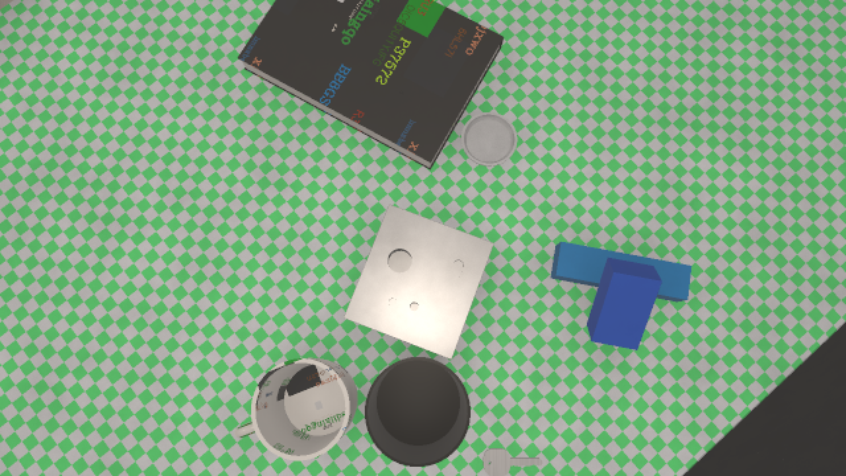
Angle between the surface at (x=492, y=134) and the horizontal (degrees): 0
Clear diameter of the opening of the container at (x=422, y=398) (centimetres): 8.6
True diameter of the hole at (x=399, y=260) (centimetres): 2.4
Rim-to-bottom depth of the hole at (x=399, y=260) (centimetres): 1.5
